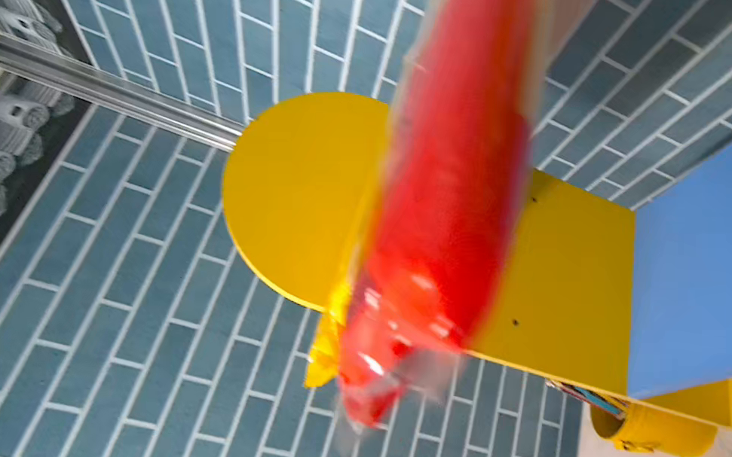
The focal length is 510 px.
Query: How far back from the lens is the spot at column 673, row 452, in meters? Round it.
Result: about 0.50 m
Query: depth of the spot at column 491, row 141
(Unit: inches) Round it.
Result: about 4 in
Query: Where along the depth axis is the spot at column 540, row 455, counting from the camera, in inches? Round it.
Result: about 31 in
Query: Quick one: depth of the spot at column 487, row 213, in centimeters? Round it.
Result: about 9 cm
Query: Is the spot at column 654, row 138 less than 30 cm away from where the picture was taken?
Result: no
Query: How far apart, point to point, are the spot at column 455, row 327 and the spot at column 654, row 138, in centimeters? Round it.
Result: about 61 cm
